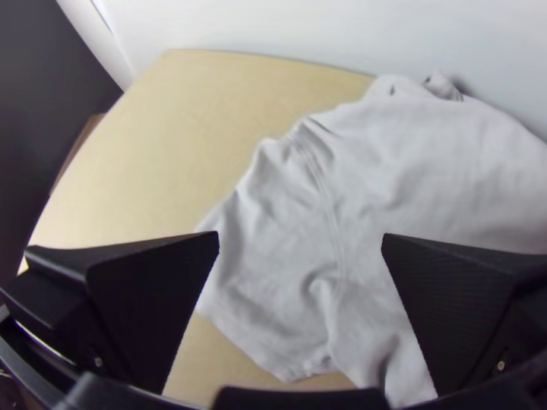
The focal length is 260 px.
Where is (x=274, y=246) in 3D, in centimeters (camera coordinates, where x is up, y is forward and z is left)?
(-3.5, 22.2, -0.1)

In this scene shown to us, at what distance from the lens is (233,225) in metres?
0.242

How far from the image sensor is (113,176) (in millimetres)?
346

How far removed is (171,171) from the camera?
0.992 feet

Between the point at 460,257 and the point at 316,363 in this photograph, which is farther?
the point at 316,363

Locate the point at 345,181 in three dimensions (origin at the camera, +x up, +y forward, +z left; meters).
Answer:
(0.021, 0.225, -0.063)

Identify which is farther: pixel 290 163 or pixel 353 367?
pixel 290 163

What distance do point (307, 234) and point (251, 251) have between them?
5.1 cm

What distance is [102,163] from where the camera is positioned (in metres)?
0.376

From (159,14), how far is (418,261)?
56.2 centimetres

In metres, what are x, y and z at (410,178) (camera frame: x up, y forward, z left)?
(0.019, 0.183, -0.106)

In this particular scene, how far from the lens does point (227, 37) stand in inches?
14.34

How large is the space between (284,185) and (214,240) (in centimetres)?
14.8

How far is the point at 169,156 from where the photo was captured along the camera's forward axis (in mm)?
316

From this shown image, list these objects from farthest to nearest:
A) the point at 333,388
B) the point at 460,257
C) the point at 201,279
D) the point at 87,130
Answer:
the point at 87,130 > the point at 333,388 > the point at 201,279 > the point at 460,257

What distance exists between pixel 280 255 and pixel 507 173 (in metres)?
0.189

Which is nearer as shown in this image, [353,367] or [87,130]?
[353,367]

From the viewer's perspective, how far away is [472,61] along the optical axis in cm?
18.2

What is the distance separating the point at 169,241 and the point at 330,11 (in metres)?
0.292

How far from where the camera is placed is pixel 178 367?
19.9 cm

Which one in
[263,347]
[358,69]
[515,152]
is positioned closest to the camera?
[515,152]

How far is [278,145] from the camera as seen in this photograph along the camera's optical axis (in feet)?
0.797

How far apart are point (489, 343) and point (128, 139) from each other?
46.3 cm
